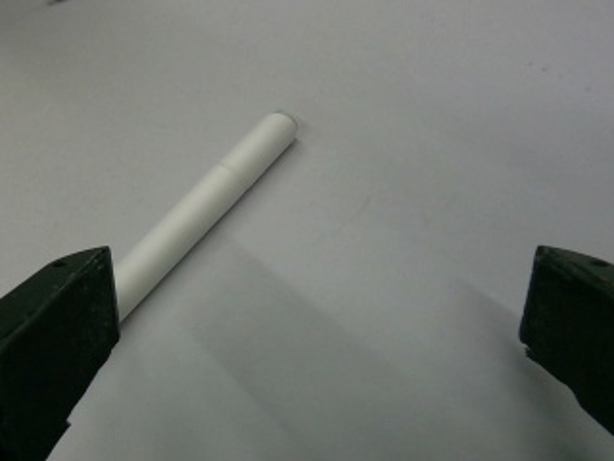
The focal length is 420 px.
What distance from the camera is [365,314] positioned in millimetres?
116

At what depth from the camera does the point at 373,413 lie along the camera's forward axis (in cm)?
10.4

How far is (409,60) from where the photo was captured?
15.9 centimetres

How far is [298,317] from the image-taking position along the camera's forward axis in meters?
0.12

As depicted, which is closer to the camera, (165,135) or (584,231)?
(584,231)

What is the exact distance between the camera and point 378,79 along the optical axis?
156mm

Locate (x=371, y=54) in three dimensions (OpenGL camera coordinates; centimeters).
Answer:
(2.5, 6.8, -16.3)

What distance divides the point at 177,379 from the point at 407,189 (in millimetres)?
88

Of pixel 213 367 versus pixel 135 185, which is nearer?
pixel 213 367

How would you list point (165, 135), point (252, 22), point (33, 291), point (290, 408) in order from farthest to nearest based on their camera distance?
point (252, 22), point (165, 135), point (290, 408), point (33, 291)

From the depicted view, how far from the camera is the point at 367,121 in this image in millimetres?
147

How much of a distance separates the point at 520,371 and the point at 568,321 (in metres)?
0.03

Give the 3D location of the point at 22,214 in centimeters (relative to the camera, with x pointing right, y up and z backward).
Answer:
(-10.4, 0.6, -14.5)

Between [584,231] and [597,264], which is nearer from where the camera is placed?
[597,264]

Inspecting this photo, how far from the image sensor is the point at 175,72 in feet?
0.56

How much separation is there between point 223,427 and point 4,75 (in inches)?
7.44

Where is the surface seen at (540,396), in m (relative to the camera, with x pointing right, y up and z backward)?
(0.055, -0.039, -0.102)

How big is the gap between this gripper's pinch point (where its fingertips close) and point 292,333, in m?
0.02

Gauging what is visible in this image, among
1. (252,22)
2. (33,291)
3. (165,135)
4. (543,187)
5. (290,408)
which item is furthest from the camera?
(252,22)

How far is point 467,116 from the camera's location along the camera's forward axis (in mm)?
144

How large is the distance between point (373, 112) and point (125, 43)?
0.395 feet

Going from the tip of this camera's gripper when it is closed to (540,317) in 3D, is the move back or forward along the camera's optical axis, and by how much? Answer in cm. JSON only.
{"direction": "back", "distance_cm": 3.0}

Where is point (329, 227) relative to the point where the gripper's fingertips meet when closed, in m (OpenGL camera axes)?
(0.005, 0.007, -0.017)

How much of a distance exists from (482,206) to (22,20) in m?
0.24

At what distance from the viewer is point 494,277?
0.383 ft

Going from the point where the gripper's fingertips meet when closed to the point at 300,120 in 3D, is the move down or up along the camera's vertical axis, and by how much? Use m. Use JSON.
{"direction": "up", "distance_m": 0.046}

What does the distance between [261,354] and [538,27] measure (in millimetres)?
154
